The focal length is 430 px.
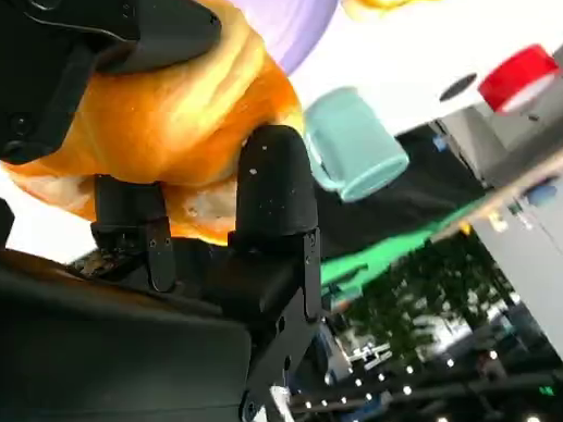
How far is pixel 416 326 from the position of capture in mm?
3849

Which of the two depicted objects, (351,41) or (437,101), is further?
(437,101)

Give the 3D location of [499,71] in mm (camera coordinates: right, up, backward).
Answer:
(306, 197, -618)

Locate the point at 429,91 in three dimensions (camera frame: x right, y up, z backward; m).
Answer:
(0.194, 0.157, -0.574)

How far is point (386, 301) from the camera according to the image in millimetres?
3910

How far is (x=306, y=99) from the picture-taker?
43.6 centimetres

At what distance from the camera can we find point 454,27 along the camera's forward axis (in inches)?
17.69

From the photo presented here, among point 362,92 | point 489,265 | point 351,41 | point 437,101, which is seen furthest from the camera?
point 489,265

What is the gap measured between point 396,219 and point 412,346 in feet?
10.662

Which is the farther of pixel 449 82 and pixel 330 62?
pixel 449 82

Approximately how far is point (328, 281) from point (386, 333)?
3143 millimetres

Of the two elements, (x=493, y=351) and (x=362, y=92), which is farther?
(x=493, y=351)

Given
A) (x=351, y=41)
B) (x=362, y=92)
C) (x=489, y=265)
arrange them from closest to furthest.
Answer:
(x=351, y=41)
(x=362, y=92)
(x=489, y=265)

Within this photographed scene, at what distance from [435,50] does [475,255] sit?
325.8 cm

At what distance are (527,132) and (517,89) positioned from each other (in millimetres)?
1516

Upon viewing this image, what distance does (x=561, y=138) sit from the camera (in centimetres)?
184.3

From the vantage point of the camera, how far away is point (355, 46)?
1.281 feet

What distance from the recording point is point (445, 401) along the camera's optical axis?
402.3cm

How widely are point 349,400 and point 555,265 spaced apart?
2.601 m

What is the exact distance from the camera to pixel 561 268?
2170mm

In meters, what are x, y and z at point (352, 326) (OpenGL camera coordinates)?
(0.670, -1.108, -4.081)

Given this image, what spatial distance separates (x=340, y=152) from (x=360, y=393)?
13.665ft

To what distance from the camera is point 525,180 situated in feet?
6.250
